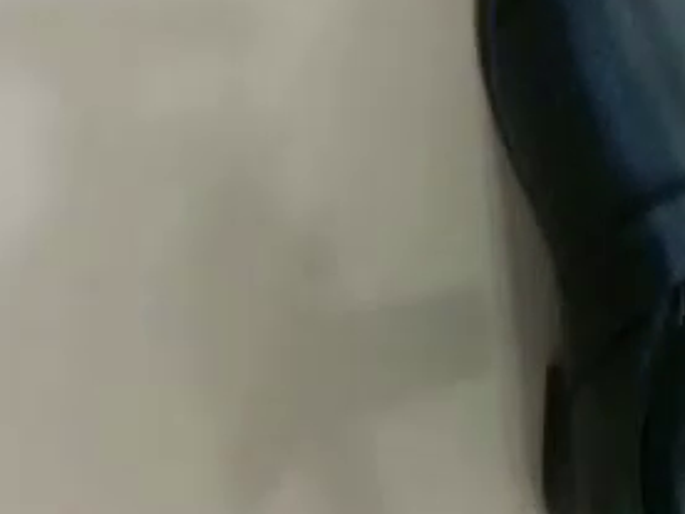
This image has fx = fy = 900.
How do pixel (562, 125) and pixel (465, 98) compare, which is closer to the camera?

Pixel (562, 125), it seems.

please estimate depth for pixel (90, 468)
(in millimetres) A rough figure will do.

Roughly 253 mm from the viewpoint.

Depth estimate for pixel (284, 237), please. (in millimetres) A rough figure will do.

The camera is 257 mm from pixel (284, 237).

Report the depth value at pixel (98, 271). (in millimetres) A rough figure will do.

About 245 mm.

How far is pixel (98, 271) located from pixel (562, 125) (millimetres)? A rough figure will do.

Best guess: 131 mm.

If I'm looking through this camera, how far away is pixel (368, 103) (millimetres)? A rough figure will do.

About 257 mm from the camera.

